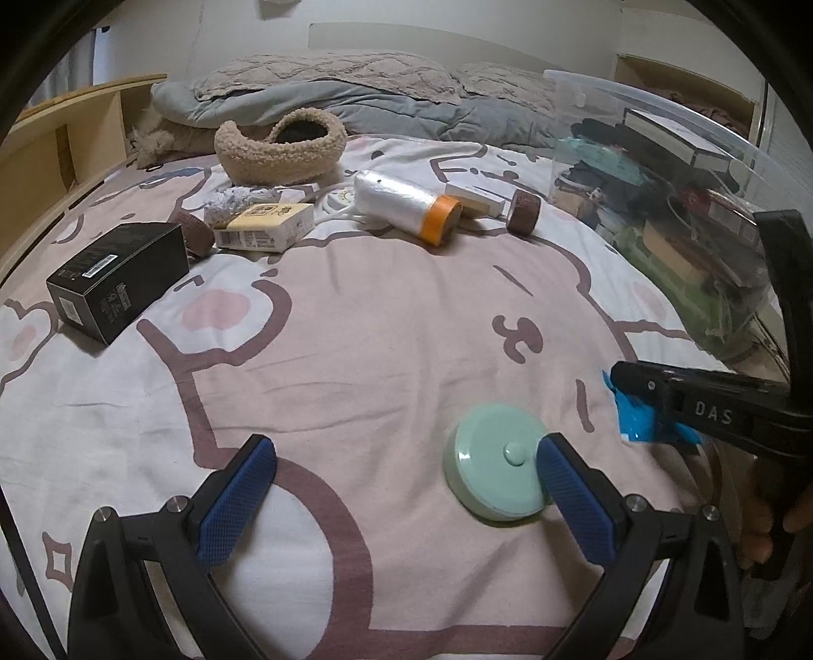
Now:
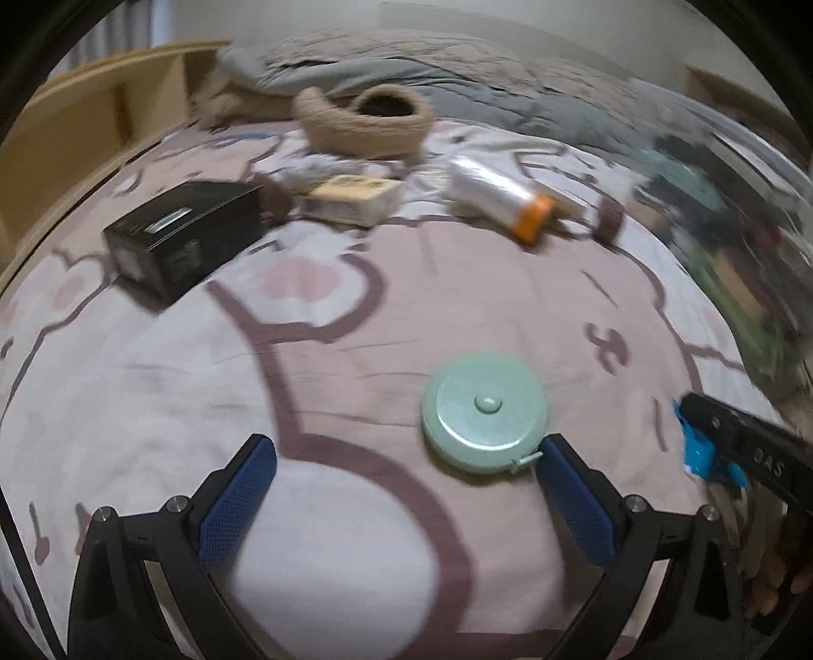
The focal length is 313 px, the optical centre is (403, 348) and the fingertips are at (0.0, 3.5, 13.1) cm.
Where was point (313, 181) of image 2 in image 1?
[232, 213]
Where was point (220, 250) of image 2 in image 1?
[149, 289]
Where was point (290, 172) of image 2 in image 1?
[211, 207]
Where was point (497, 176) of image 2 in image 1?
[405, 186]
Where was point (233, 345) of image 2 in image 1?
[161, 377]
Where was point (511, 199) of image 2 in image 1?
[417, 206]
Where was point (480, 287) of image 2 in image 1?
[382, 295]
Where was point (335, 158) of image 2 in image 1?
[251, 189]
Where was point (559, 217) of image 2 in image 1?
[474, 216]
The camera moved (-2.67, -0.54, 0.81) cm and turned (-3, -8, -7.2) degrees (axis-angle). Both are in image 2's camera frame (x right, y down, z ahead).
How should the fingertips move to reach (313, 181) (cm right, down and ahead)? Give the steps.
Same point in image 1: (232, 213)
Lens distortion: too large to triangulate
Depth ≈ 24.5 cm
Right of the camera ≈ -8.1 cm
Down from the camera ≈ -15.1 cm
From the fingertips = (right, down, depth) − fingertips = (-8.1, -15.1, 24.5) − (0.0, 3.5, 13.1) = (-8.1, -18.6, 11.4) cm
Between the fingers? no
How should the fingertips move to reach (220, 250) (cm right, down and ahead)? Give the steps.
Same point in image 1: (149, 289)
Lens distortion: too large to triangulate
Depth ≈ 17.6 cm
Right of the camera ≈ -12.3 cm
Down from the camera ≈ -6.6 cm
From the fingertips = (right, down, depth) − fingertips = (-12.3, -6.6, 17.6) − (0.0, 3.5, 13.1) = (-12.3, -10.1, 4.5) cm
Between the fingers? no
